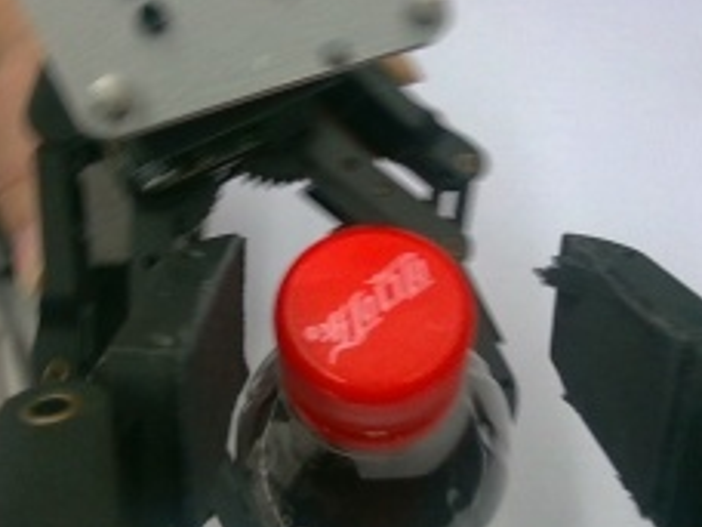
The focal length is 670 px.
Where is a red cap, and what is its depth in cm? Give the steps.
Pixel: (377, 315)
Opposite edges: (374, 226), (374, 448)
Size in the image = 448 - 226 = 222 px
Physical size ≈ 3.4 cm
Distance = focal length * physical size / size in the image = 670 * 3.4 / 222 = 10.3 cm
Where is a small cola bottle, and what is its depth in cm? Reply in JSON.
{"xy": [371, 439], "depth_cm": 10.2}
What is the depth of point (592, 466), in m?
0.284
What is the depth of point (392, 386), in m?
0.092
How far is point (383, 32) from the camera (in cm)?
11.2
